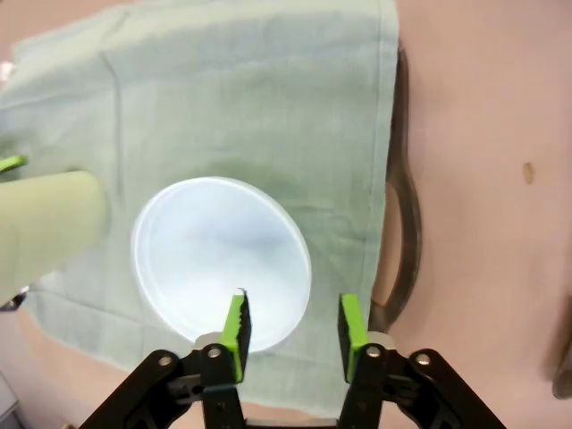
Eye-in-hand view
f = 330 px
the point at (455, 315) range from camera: 208 mm
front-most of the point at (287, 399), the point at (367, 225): the point at (367, 225)
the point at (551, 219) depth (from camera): 166 mm
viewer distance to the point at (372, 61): 175 mm
